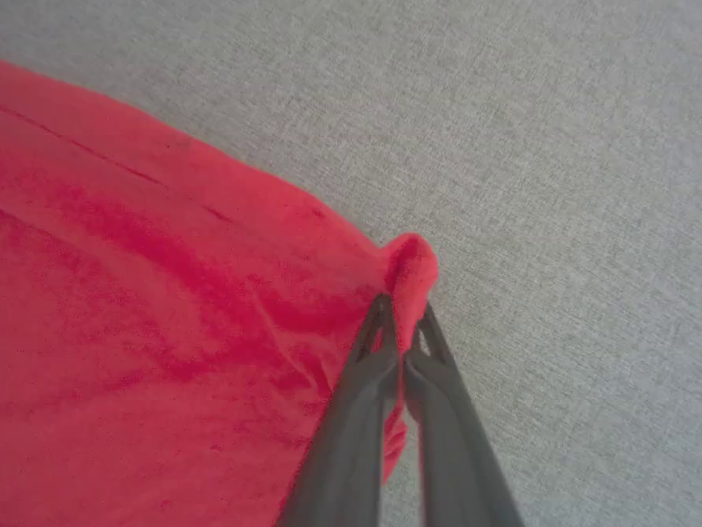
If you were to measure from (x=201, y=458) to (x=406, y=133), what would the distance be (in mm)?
141

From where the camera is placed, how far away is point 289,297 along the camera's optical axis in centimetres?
14.0

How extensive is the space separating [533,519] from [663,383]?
0.246 ft

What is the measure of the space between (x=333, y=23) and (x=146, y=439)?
17.3cm

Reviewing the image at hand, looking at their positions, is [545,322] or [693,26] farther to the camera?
[693,26]

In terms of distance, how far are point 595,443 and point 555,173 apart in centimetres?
10.8

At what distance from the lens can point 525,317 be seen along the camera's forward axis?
0.145 m

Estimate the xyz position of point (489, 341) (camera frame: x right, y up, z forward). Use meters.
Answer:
(0.053, -0.030, 0.143)

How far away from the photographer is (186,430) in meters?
0.138

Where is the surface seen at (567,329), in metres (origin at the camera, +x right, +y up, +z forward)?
(0.085, -0.026, 0.145)

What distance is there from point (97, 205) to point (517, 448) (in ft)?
0.578

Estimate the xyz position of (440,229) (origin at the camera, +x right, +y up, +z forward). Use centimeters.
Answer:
(3.5, 1.3, 14.9)

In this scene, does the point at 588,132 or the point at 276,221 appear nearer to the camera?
the point at 276,221

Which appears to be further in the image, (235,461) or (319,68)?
(319,68)

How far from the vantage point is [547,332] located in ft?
0.474

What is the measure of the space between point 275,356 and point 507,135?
0.127 meters

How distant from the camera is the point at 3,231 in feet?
0.481

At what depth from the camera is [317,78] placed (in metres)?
0.157

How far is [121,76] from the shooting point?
0.154m

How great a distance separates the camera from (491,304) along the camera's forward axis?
145 millimetres

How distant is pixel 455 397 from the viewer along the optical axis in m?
0.069
